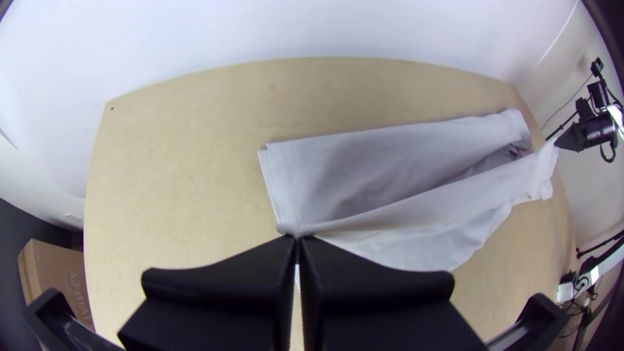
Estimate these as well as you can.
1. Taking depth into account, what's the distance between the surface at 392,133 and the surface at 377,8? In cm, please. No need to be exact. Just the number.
23
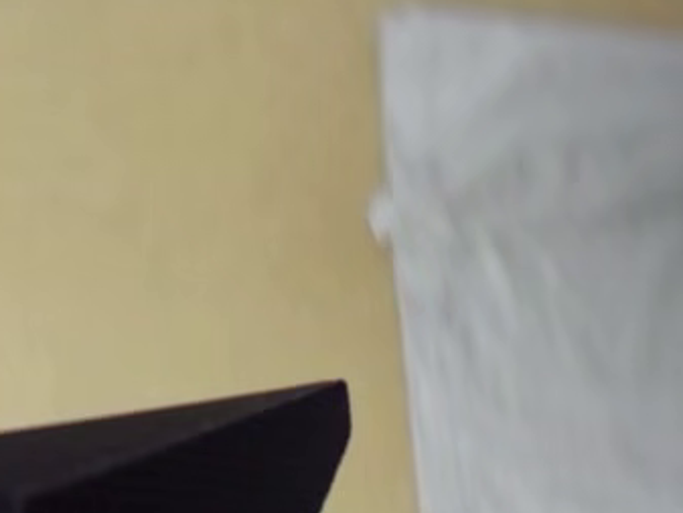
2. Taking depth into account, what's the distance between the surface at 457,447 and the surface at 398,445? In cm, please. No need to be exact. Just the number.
3
